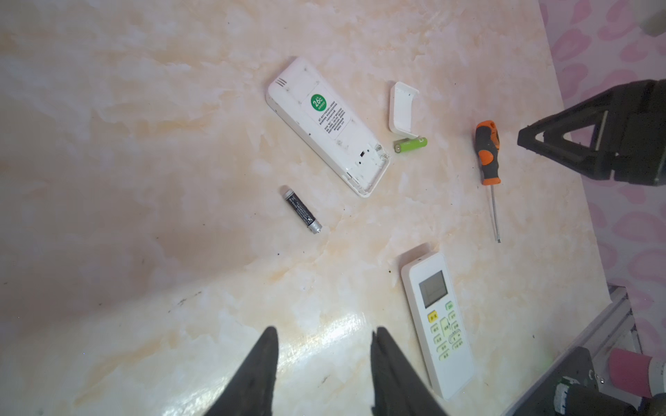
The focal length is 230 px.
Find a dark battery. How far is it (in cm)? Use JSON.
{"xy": [302, 210], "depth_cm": 19.9}
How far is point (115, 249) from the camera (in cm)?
15.2
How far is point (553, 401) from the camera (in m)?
0.310
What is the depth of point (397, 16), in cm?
28.8
